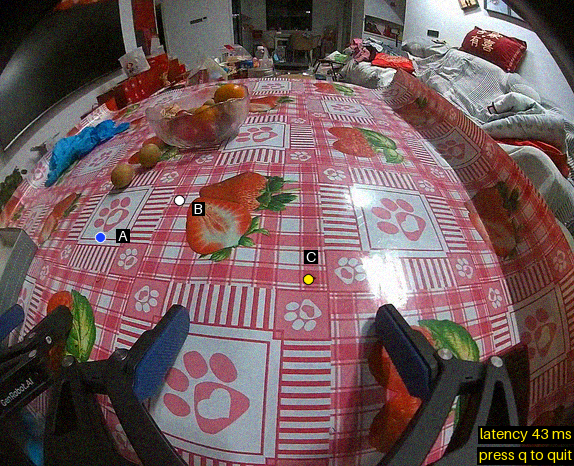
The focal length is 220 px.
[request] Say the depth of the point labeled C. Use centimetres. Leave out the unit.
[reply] 12.7
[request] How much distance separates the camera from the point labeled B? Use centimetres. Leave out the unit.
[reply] 16.8
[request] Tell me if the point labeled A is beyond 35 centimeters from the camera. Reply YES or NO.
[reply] NO
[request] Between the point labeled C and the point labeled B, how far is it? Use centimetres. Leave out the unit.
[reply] 12.3
